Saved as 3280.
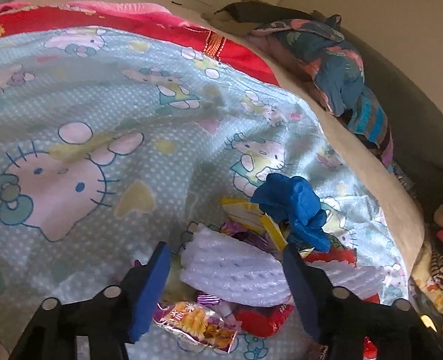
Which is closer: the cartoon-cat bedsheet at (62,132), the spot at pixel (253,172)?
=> cartoon-cat bedsheet at (62,132)
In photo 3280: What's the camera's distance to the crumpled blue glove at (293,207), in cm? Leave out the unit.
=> 14
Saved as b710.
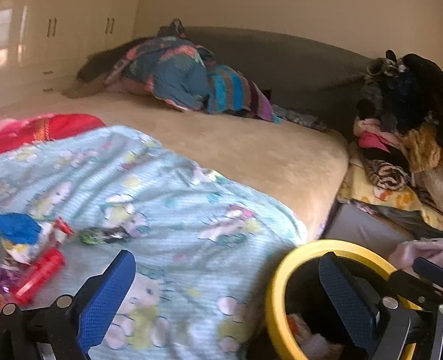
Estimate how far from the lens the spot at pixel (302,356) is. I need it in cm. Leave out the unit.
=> 18
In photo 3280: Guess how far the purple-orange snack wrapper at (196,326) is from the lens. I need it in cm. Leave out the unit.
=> 12
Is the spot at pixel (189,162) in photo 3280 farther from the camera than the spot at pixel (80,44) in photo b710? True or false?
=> false
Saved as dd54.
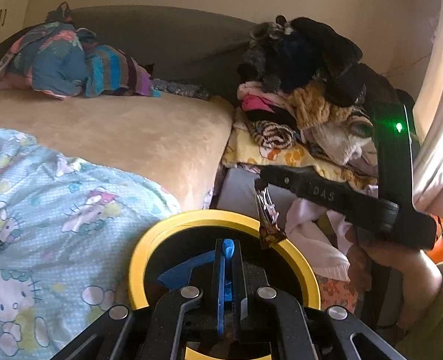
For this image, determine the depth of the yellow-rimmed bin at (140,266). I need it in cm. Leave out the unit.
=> 26
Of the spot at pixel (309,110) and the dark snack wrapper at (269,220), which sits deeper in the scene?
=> spot at pixel (309,110)
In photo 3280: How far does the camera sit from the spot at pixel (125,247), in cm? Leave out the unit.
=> 13
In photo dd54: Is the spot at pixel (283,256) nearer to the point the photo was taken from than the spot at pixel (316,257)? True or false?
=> true
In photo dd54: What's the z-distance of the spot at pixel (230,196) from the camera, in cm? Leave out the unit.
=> 108
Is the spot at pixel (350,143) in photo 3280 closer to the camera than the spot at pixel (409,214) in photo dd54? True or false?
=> false
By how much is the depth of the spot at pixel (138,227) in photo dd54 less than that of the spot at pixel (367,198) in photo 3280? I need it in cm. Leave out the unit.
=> 6
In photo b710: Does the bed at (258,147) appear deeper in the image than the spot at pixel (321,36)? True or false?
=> false
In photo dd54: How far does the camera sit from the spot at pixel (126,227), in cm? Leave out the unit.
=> 33
